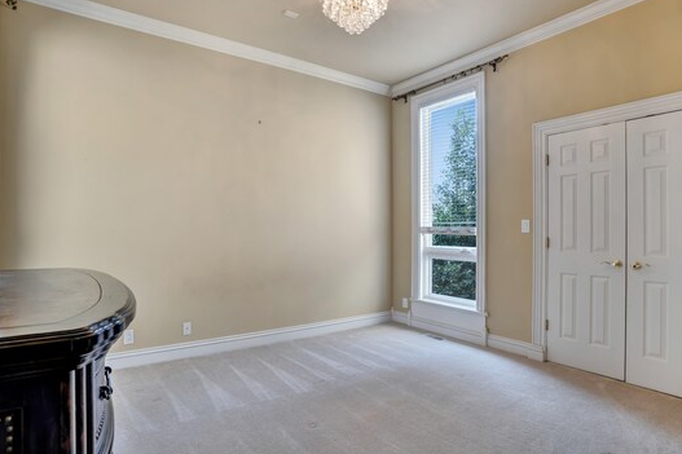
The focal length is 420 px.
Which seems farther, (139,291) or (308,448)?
(139,291)

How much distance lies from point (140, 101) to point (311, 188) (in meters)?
1.88

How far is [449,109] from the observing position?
4.68 meters

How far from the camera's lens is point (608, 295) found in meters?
3.38

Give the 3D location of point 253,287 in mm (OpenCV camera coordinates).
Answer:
(-890, 612, 4193)

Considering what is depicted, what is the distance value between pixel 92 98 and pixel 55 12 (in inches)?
26.8

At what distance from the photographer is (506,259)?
407cm

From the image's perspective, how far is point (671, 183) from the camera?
303 cm

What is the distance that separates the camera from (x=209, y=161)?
391cm

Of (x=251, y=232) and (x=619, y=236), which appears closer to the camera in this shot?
(x=619, y=236)

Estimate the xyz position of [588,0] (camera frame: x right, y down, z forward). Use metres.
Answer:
(1.95, -1.79, 3.28)

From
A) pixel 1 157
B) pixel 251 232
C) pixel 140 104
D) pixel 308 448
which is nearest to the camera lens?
pixel 308 448

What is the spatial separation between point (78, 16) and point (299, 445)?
3580 millimetres

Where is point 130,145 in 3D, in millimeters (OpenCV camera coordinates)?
(-1795, -695, 3499)

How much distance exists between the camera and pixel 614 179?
3331 mm

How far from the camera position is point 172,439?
2393 millimetres

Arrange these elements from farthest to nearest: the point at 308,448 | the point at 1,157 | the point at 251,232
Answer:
1. the point at 251,232
2. the point at 1,157
3. the point at 308,448

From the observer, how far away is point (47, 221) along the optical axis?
3.15m

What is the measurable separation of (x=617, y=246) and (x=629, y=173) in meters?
0.57

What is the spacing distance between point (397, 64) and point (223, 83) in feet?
6.18

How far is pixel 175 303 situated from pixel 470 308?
116 inches

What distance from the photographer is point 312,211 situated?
463 cm
